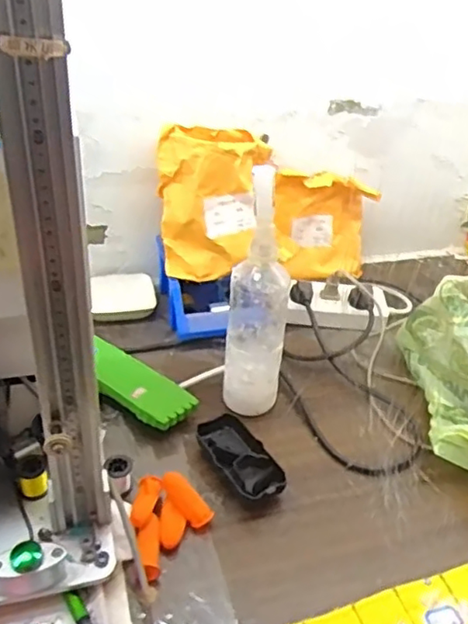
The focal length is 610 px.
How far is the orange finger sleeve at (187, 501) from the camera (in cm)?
58.1
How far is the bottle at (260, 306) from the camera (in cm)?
64.1
